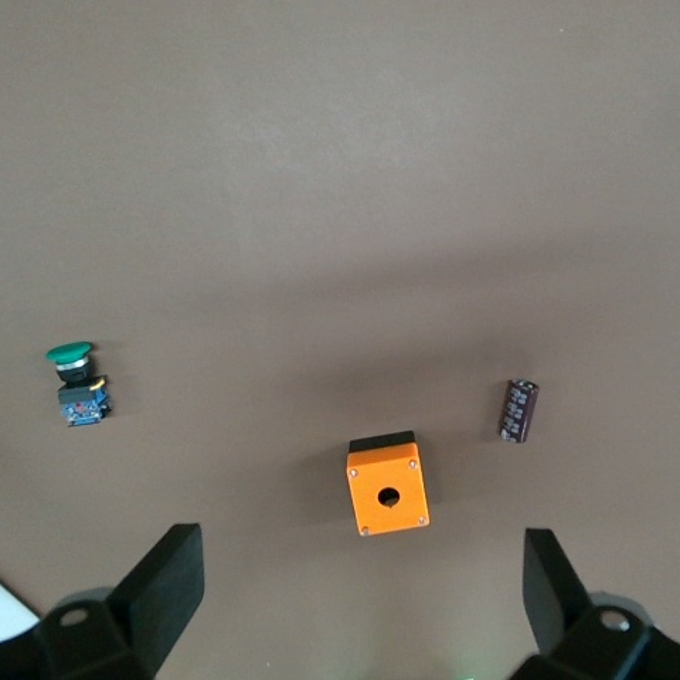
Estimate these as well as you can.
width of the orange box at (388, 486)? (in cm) ~7.4 cm
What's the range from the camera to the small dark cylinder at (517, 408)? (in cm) ~57.0 cm
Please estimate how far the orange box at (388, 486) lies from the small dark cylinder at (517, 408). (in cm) ~15.5 cm
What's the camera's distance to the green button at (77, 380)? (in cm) ~53.1 cm
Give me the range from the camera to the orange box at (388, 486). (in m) ~0.542 m
